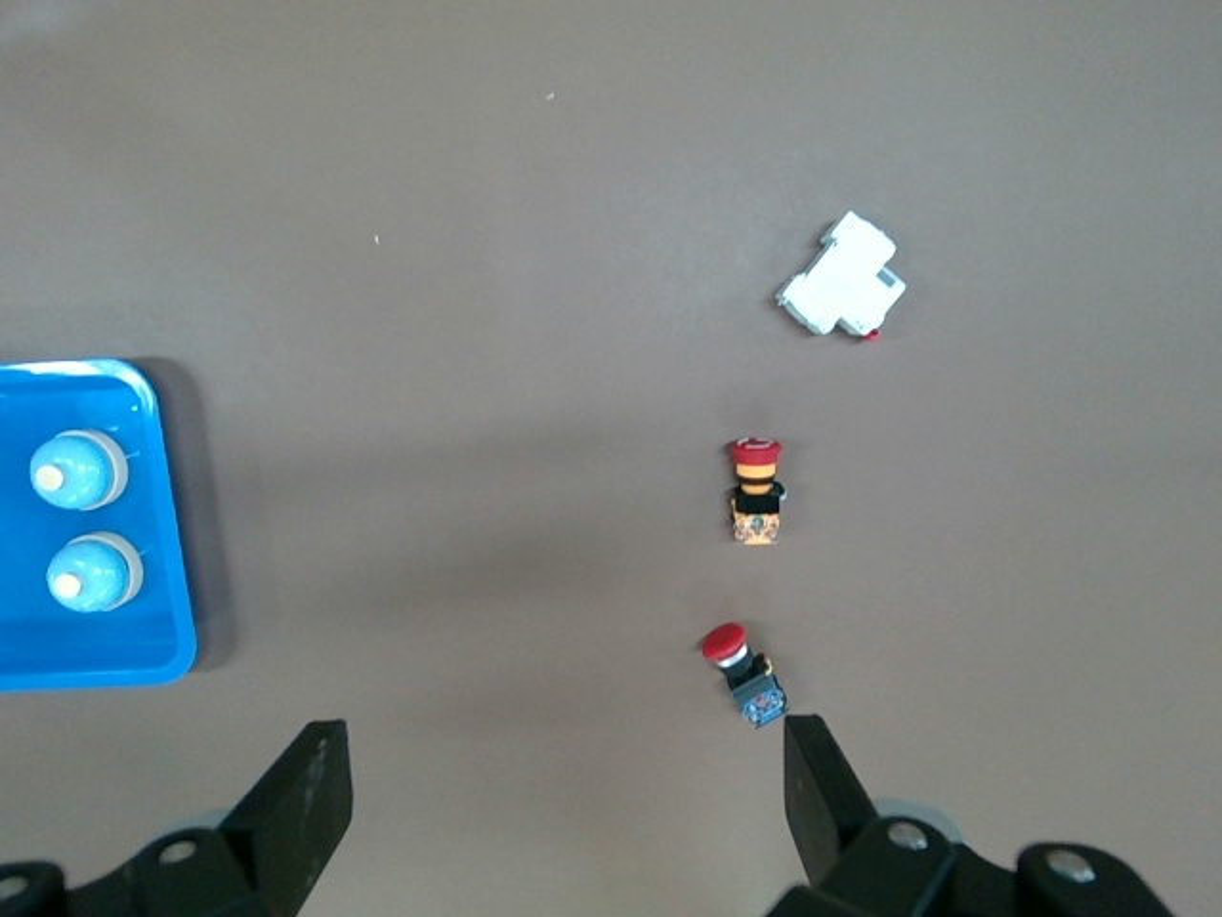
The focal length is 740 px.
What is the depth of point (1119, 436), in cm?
56.3
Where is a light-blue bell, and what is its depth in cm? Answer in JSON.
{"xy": [79, 469], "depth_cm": 55.7}
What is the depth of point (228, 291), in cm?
57.0
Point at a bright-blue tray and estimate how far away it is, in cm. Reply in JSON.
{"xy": [142, 640], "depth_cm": 62.0}
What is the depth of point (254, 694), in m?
0.629
